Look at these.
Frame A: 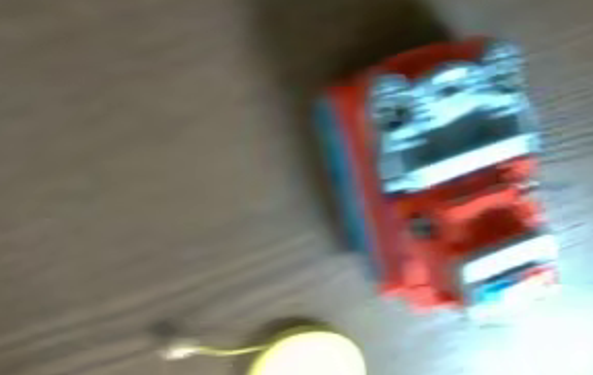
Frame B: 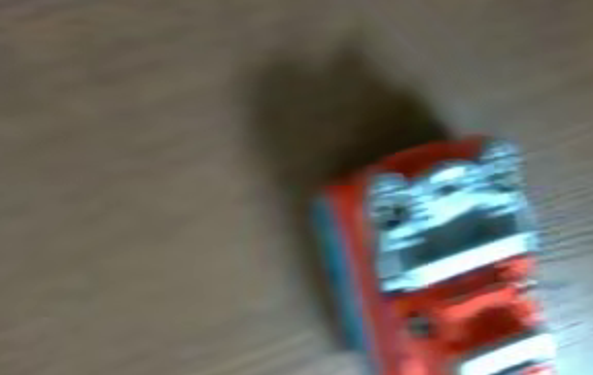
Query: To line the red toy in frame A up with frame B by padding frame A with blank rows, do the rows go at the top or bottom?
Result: top
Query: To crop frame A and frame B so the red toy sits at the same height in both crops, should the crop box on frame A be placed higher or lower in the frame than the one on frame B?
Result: higher
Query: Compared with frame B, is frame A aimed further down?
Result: yes
